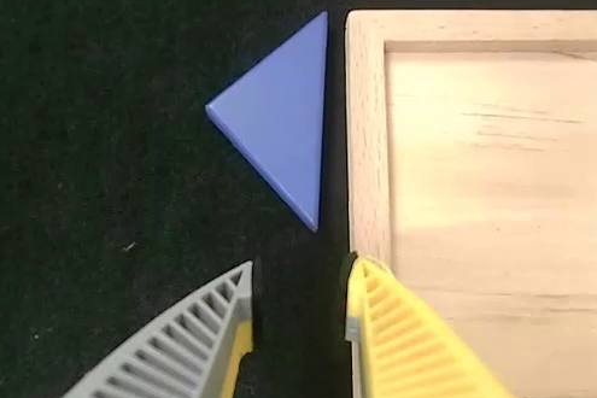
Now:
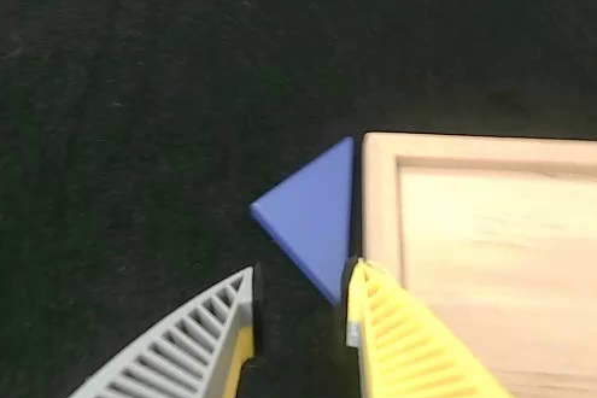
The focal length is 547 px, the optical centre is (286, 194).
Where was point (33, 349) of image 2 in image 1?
out of view
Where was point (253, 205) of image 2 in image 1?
[209, 107]
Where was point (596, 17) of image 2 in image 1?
out of view
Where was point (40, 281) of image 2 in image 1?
out of view
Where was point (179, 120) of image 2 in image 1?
out of view
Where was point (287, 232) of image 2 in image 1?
[250, 139]
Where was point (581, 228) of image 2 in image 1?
out of view
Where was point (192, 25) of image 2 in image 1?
out of view
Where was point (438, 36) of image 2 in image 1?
out of view
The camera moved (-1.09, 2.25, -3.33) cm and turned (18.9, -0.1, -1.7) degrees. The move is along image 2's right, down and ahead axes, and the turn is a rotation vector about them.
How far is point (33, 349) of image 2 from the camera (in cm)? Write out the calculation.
In image 1: out of view, so can't triangulate
Depth ≈ 17.2 cm
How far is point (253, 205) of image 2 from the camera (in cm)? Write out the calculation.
In image 1: (209, 107)
Lens distortion: small
Without the rotation = (209, 107) rotated by (-18.9, 0.1, 1.7) degrees = (210, 287)
Parallax in y = 287 - 205 = 82 px
Pixels from centre = 287 - 194 = 93 px
Depth = (focal length · move down - pixels from centre · move ahead) / parallax = (547 · 2.25 - 93 · (-3.33)) / 82 = (1230.75 - (-309.69)) / 82 = 1540.44 / 82 = 18.8 cm
